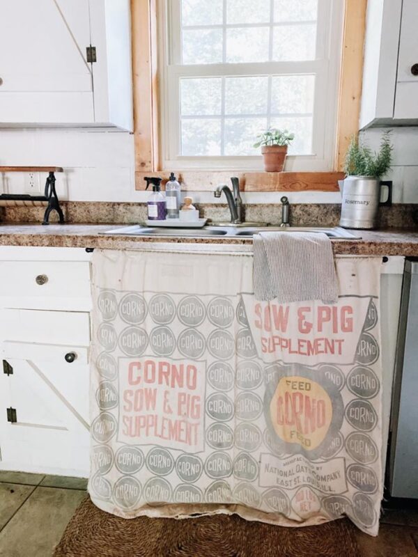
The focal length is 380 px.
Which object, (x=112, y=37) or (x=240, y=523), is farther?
(x=112, y=37)

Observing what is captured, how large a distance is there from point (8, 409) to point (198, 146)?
1484mm

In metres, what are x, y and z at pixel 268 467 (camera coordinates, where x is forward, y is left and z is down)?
(1.29, -0.20, 0.65)

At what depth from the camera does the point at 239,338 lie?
4.07 ft

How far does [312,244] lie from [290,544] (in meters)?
0.97

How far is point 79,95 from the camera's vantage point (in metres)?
1.56

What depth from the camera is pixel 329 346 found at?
3.98 ft

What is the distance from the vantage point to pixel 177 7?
1866 mm

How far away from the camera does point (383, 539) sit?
48.9 inches

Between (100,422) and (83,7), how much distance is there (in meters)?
1.59

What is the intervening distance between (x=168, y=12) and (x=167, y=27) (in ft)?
0.23

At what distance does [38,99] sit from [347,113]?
1348 mm

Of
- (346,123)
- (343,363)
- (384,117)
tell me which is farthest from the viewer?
(346,123)

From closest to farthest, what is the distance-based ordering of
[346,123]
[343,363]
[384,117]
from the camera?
1. [343,363]
2. [384,117]
3. [346,123]

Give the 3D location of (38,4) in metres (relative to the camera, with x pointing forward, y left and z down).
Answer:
(1.50, 0.68, -1.09)

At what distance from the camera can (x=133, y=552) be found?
1.20 m

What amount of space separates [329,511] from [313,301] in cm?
73

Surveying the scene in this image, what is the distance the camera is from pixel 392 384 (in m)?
1.27

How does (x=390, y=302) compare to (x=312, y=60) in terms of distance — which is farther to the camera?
(x=312, y=60)

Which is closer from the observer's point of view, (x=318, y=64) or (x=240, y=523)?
(x=240, y=523)

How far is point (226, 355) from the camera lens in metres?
1.25

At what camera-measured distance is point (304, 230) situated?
1.69 metres

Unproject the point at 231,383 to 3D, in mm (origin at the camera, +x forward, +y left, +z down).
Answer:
(1267, -76, 353)
